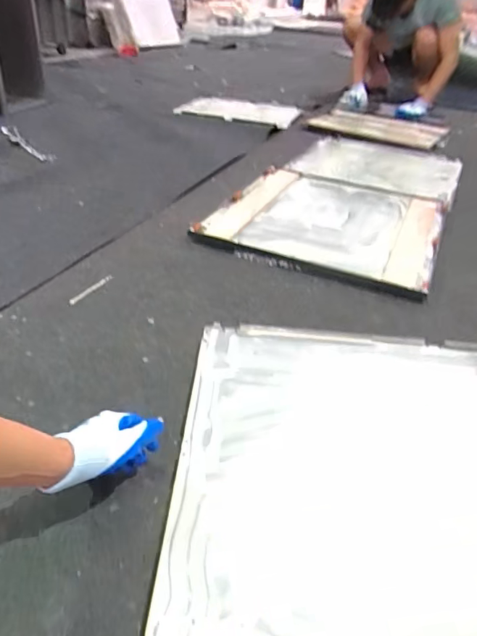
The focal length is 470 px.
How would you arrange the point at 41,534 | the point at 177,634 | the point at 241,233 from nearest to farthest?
the point at 177,634 → the point at 41,534 → the point at 241,233

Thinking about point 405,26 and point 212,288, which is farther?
point 405,26

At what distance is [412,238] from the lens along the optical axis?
1175 millimetres

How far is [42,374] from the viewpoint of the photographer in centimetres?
73.7

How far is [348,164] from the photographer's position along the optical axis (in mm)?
1741

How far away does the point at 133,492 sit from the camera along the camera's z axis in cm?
58.9

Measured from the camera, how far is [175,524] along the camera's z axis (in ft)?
1.825

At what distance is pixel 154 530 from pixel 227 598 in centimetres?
11.3

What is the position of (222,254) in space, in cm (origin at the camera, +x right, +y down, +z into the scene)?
(-3.6, -14.7, 109.4)

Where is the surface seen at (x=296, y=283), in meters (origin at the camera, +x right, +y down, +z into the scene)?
(0.123, -0.073, 1.007)

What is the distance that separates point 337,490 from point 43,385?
0.457 m

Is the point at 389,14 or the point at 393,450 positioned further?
the point at 389,14

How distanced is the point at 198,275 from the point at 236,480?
1.698 ft

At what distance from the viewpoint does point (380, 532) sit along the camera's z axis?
0.577 meters

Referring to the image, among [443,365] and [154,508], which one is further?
[443,365]

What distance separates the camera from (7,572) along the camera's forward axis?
19.81 inches

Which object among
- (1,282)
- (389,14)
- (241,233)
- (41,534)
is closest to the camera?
(41,534)

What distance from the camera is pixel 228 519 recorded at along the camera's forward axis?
56.5 cm

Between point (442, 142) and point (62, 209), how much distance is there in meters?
1.520

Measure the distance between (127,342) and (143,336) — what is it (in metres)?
0.032

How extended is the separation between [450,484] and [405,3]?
7.352 feet

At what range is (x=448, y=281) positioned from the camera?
1.004 m

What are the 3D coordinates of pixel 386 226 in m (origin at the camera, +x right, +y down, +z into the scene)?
(0.390, -0.241, 1.243)
